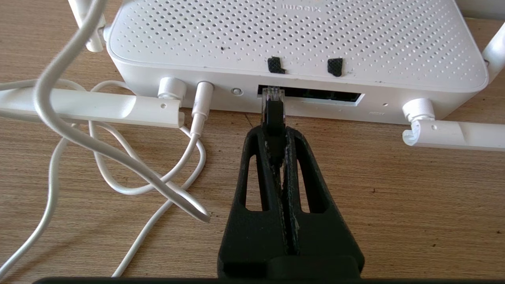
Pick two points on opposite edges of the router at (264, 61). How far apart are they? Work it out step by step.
Physical span: about 19.5 cm
Opposite edges: (113, 61), (484, 61)
Span in pixels = 484 - 113 = 371 px
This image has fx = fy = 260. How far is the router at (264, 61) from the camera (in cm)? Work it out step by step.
Distance from the camera = focal length * physical span / span in pixels = 260 * 19.5 / 371 = 13.7 cm
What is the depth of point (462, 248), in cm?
12.7
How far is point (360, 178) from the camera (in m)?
0.141
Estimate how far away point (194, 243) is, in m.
0.120
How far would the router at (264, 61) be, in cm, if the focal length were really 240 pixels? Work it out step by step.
Distance from the camera = focal length * physical span / span in pixels = 240 * 19.5 / 371 = 12.6 cm
